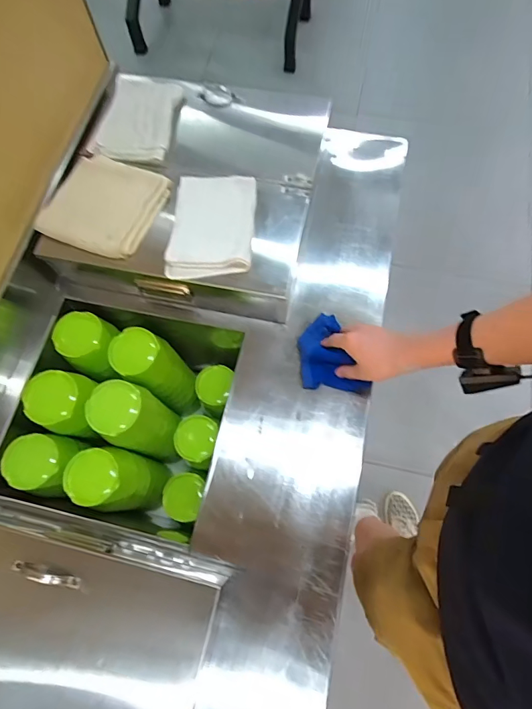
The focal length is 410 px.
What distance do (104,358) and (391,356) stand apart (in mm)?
510

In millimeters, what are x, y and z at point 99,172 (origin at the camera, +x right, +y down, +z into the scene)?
(-287, -314, 712)

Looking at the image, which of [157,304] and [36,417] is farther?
[157,304]

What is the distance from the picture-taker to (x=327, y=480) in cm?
68.3

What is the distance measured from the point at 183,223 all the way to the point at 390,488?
45.08 inches

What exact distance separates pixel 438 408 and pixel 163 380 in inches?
35.84

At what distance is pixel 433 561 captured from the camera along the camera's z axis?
52.1 centimetres

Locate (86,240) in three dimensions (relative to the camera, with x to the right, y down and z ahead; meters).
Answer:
(-0.299, -0.190, 0.688)

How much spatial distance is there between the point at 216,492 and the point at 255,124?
1.93 meters

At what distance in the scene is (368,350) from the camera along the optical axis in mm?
621

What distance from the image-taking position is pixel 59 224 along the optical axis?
682mm

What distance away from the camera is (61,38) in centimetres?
81.2

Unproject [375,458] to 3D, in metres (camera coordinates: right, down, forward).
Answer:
(0.378, 0.360, 1.428)

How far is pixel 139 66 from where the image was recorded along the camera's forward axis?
86.66 inches

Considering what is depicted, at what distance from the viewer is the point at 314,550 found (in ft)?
2.03

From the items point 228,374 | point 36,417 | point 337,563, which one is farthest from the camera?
point 228,374

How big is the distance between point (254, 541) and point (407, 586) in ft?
0.72

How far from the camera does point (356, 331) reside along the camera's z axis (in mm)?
636

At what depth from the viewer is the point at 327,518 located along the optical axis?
0.64m

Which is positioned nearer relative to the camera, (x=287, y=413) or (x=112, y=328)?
(x=287, y=413)

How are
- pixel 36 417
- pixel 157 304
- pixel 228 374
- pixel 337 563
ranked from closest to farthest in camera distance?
1. pixel 337 563
2. pixel 36 417
3. pixel 157 304
4. pixel 228 374

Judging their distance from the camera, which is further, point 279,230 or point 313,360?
point 279,230

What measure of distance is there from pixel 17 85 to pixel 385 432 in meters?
1.33
